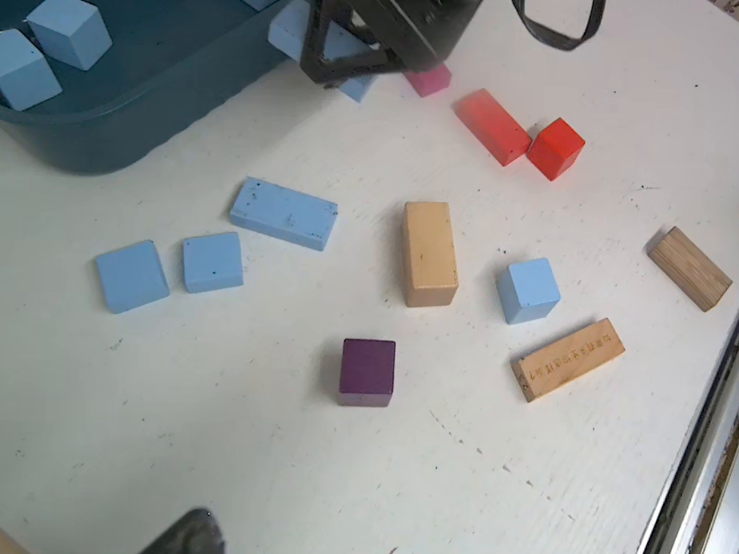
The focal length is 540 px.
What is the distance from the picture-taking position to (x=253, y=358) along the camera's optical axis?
34.4 cm

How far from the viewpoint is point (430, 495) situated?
1.035 feet

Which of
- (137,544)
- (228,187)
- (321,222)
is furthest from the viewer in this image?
(228,187)

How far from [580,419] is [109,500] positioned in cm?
26.0

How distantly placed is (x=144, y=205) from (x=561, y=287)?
11.04 inches

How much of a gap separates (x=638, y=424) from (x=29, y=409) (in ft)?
1.135

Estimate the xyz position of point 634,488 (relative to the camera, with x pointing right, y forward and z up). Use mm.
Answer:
(165, 318, -124)

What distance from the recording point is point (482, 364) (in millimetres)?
346

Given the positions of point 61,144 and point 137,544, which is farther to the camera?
point 61,144

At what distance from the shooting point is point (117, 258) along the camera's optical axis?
0.351 m

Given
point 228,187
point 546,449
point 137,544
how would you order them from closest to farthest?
point 137,544 → point 546,449 → point 228,187

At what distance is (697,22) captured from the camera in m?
0.507

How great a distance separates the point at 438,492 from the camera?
0.316 meters

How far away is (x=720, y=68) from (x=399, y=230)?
393 mm

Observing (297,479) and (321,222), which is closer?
(297,479)

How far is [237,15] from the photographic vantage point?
451mm

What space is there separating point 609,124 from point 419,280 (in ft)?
0.795

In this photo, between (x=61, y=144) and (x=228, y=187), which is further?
(x=228, y=187)

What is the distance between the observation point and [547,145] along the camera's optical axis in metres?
0.391

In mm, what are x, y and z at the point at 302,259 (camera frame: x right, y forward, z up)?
(-40, 370, 12)

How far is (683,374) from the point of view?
348mm

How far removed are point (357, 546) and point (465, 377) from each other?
0.104m

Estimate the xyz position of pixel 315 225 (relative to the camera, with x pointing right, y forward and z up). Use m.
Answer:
(-0.031, 0.364, 0.032)
